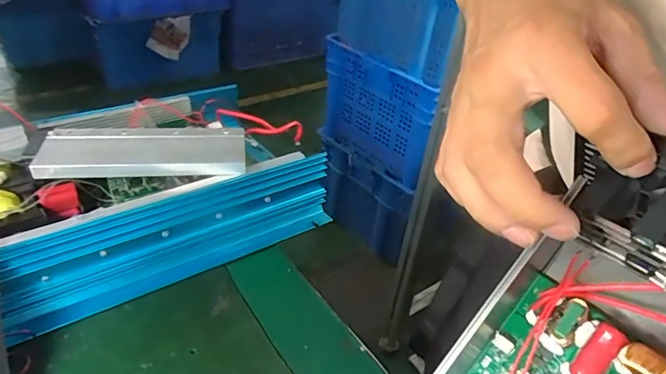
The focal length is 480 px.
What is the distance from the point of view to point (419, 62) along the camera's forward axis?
3.772ft

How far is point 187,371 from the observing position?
1.102ft

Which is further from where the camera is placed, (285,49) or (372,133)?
(285,49)

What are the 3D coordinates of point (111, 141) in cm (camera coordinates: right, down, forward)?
(-18.8, -3.8, 40.7)

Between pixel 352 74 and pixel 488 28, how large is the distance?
3.706 ft

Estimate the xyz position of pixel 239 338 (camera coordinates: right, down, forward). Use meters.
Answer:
(-0.070, 0.114, 0.360)

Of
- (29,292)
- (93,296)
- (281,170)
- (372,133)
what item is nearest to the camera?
(29,292)

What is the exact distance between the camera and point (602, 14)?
21.0 cm

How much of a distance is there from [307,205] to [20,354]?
10.06 inches

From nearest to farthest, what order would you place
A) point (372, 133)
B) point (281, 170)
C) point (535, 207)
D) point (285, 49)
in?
point (535, 207) → point (281, 170) → point (372, 133) → point (285, 49)

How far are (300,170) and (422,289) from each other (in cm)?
90.7

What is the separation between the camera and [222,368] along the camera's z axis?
339mm

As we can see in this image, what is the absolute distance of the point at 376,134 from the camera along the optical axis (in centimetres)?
136.5

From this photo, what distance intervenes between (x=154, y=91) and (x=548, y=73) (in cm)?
238.6

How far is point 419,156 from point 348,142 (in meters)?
0.275

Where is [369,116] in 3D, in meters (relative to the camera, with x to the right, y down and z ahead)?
(0.104, -0.201, 1.361)

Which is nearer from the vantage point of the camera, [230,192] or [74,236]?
[74,236]

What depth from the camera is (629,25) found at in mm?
210

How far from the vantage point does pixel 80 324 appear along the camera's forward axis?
0.355 metres

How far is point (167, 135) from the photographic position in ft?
1.395

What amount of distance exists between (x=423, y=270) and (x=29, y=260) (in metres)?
1.058

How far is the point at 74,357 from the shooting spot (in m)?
0.335

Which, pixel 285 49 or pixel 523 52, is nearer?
pixel 523 52
